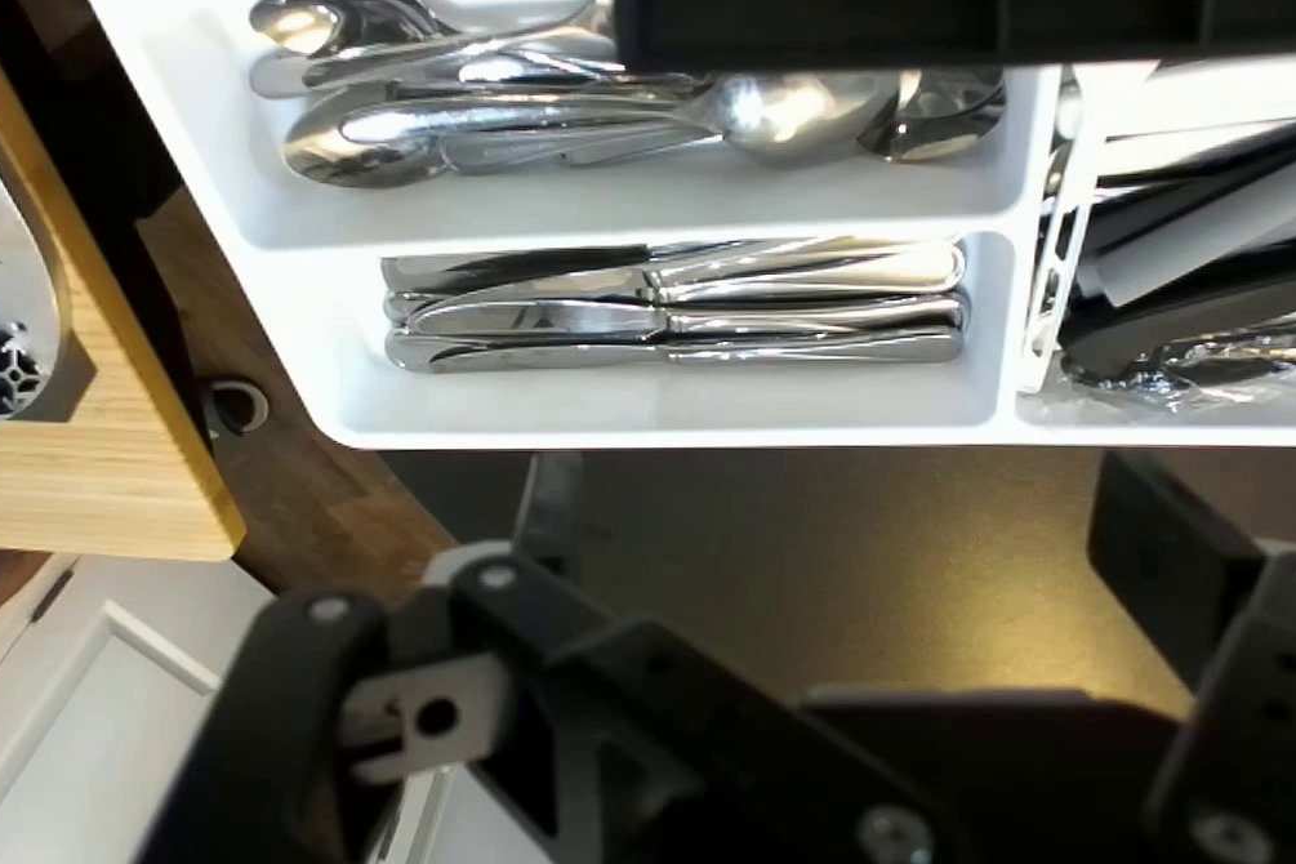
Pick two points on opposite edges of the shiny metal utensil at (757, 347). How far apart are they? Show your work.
Physical size ≈ 24.0 cm
Endpoints: (387, 353), (961, 345)
Size in the image = √((961 − 387)² + (353 − 345)²) = 574 px
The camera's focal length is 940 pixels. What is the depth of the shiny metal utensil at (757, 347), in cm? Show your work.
Depth = focal length × physical size ÷ size in the image = 940 × 24.0 ÷ 574 = 39.3 cm
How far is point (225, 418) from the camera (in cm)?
153.0
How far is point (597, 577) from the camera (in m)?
0.524
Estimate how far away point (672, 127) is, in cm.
32.6
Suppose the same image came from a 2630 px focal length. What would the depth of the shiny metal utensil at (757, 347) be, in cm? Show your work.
Depth = focal length × physical size ÷ size in the image = 2630 × 24.0 ÷ 574 = 110.0 cm
